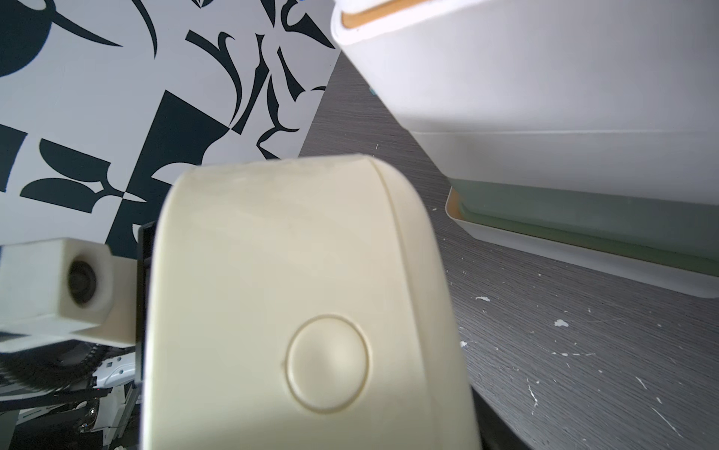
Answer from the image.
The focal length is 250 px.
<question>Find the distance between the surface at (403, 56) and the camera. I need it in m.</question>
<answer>The camera is 0.085 m from the surface at (403, 56).</answer>
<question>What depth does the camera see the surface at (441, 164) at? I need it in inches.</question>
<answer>Maybe 6.5 in.</answer>
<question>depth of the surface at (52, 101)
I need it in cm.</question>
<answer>Around 39.6 cm.</answer>
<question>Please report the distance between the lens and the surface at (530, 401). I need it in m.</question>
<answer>That's 0.270 m.</answer>
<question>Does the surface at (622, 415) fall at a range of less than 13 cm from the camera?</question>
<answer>No.</answer>
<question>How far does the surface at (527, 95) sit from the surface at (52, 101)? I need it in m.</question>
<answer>Estimated: 0.625 m.</answer>
